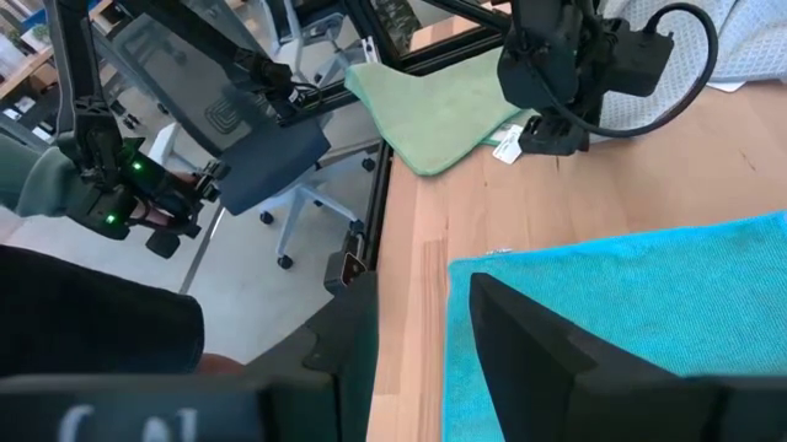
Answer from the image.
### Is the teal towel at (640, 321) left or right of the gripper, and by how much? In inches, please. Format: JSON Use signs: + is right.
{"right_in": 7.9}

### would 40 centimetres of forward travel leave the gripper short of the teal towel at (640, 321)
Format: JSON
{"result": false}

